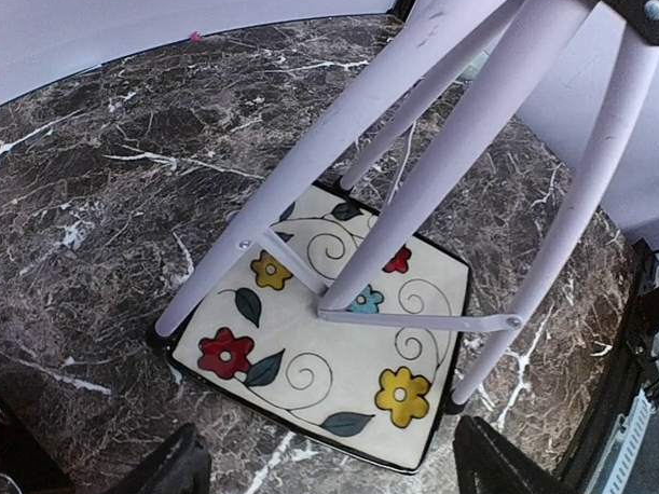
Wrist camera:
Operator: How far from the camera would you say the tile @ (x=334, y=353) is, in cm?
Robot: It's 28.0 cm away.
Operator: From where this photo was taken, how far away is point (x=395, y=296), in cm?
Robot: Close to 32.3 cm.
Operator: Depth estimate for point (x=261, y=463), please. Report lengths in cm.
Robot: About 23.1 cm from the camera.
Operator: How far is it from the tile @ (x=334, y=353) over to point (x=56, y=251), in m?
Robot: Estimated: 0.252 m.
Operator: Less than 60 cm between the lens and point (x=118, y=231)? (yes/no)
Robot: Yes
